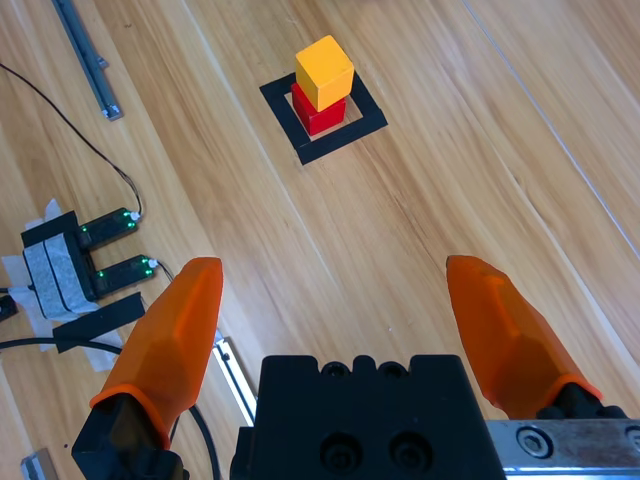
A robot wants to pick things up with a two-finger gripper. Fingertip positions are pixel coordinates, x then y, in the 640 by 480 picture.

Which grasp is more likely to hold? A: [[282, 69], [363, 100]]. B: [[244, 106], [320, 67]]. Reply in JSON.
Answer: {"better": "A", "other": "finger_hits_object"}

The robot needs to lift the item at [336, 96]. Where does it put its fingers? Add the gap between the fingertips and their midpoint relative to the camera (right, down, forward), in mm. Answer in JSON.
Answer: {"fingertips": [[290, 103], [356, 64]], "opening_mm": 74, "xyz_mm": [4, -155, 367]}

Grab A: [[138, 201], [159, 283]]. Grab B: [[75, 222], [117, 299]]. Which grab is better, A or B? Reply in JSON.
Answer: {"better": "B", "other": "slips"}

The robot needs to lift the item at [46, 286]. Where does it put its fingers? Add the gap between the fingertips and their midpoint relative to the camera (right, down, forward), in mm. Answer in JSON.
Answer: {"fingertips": [[80, 220], [112, 302]], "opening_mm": 90, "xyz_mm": [-218, 12, 379]}

